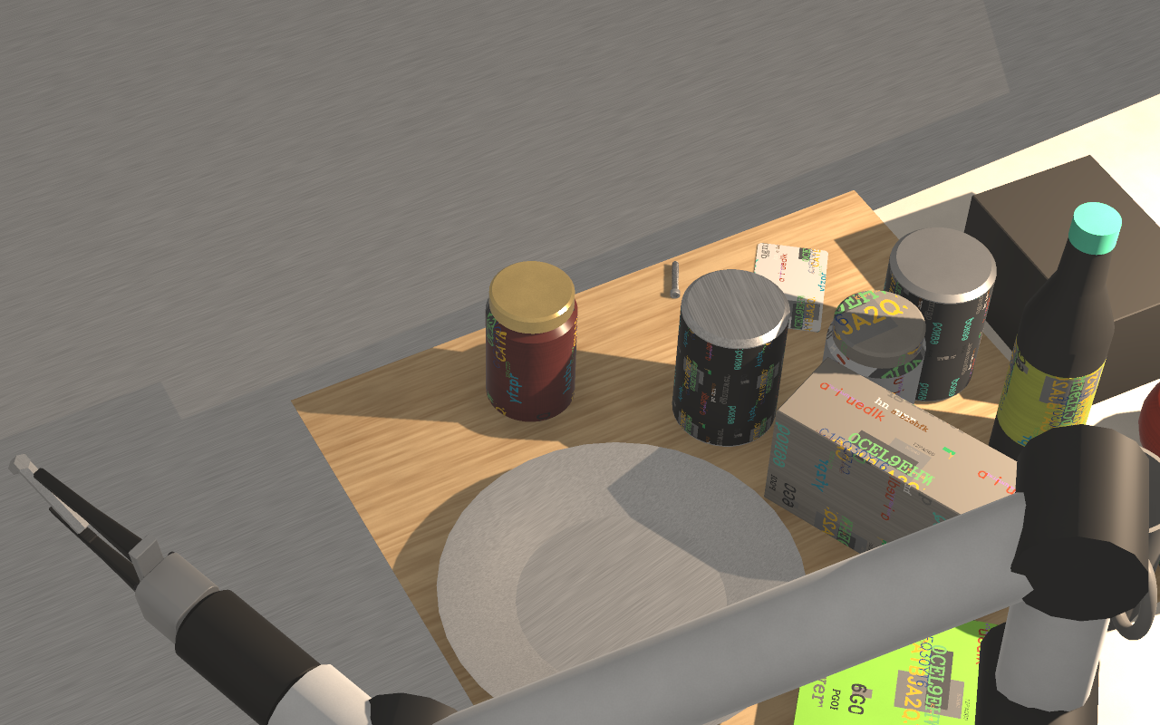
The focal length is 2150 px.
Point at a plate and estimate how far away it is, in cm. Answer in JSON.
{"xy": [600, 558], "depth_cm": 143.8}
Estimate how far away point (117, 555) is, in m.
1.17
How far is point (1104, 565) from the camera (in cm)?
99.6
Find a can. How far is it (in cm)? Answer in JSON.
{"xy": [944, 302], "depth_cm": 146.5}
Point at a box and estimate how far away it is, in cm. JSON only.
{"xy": [874, 462], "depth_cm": 138.7}
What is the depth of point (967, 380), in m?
1.54
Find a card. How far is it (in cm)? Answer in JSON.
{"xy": [797, 280], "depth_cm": 162.4}
